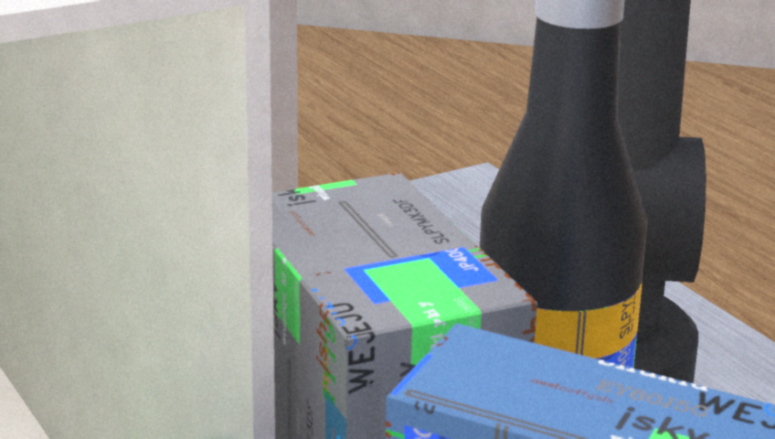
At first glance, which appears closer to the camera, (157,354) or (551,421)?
(551,421)

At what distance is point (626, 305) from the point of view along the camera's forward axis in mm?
574

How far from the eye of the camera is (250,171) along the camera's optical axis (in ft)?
1.416

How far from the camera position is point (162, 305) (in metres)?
0.515

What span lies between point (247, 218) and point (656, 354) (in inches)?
12.08

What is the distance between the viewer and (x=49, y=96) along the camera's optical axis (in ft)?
1.890

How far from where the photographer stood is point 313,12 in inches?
155.41

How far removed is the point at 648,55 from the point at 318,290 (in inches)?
9.90

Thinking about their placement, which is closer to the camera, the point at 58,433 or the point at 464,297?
the point at 464,297

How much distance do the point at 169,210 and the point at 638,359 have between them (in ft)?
0.898

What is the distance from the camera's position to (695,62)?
12.385 feet

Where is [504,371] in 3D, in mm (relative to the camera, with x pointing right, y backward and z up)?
(28, -385, -36)

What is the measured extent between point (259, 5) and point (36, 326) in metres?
0.287

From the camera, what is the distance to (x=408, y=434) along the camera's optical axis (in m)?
0.377

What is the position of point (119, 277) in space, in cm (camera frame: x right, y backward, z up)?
(-9.1, -54.8, -2.0)

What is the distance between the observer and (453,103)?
3.510 metres

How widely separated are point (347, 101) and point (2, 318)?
281.8 cm

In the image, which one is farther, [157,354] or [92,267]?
[92,267]

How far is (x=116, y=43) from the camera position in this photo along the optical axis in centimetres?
50.2

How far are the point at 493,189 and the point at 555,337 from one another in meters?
0.057

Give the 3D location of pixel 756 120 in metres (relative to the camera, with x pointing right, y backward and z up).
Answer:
(0.793, -3.457, 0.213)

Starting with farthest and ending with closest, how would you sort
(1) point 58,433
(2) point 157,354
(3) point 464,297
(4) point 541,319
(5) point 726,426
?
(1) point 58,433 → (4) point 541,319 → (2) point 157,354 → (3) point 464,297 → (5) point 726,426

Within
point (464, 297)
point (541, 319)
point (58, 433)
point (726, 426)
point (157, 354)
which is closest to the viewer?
point (726, 426)
